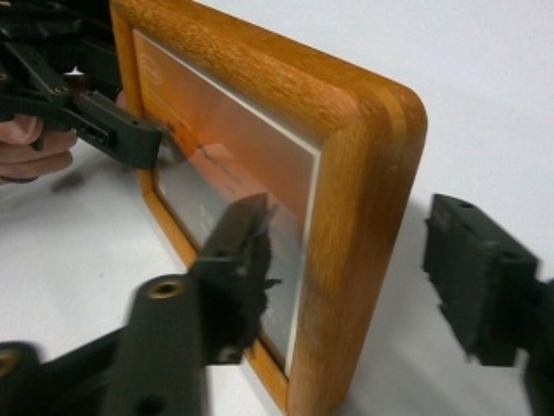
The distance from the camera to the spot at pixel (231, 241) comes out to seventy-seven millimetres.
The distance from the camera to the spot at pixel (541, 196) comes out to one hundred seventy millimetres.
The distance from the camera to the spot at pixel (7, 146) comes out to two hundred forty-two millimetres.
The distance from the camera to the spot at pixel (380, 356) comes out to one hundred forty-eight millimetres.
